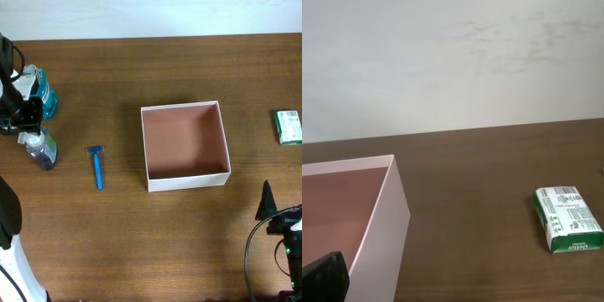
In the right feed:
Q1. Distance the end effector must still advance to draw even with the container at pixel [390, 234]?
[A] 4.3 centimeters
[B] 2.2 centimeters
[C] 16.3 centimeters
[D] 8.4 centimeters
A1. C

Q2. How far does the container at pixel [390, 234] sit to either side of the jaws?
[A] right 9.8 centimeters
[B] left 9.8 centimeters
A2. B

